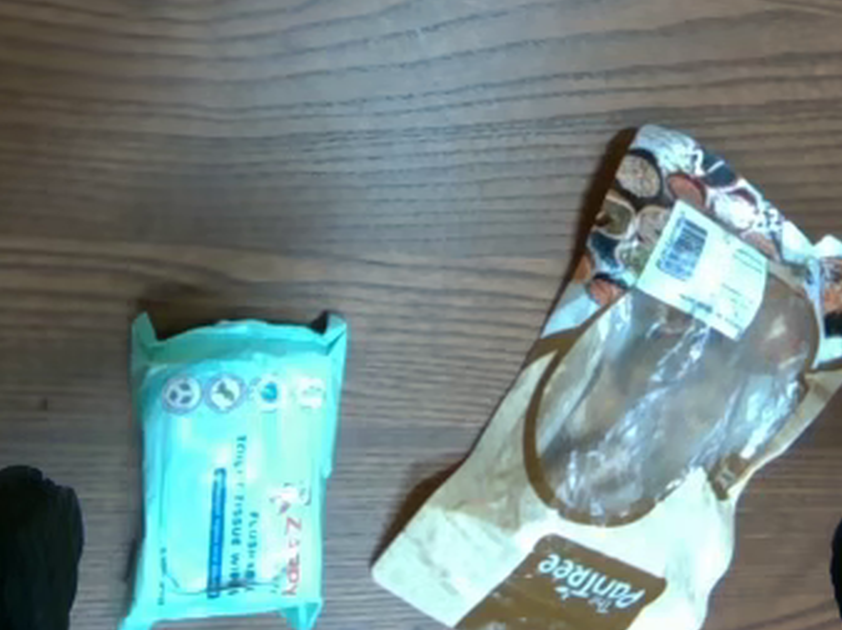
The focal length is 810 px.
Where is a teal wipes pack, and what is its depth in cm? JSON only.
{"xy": [232, 382], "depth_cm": 29.2}
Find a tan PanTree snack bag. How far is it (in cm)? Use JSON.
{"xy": [559, 554], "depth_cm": 33.0}
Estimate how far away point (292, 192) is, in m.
0.309
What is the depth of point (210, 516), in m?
0.291
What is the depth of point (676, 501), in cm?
34.7
